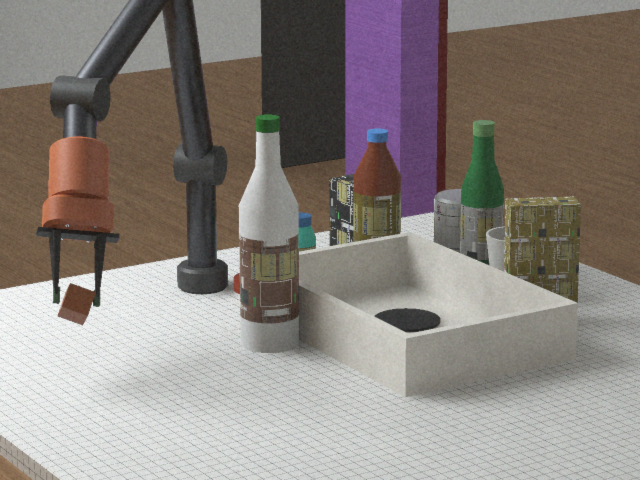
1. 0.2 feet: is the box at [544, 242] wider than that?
Yes.
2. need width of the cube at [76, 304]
0.1 feet.
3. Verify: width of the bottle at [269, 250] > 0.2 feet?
Yes.
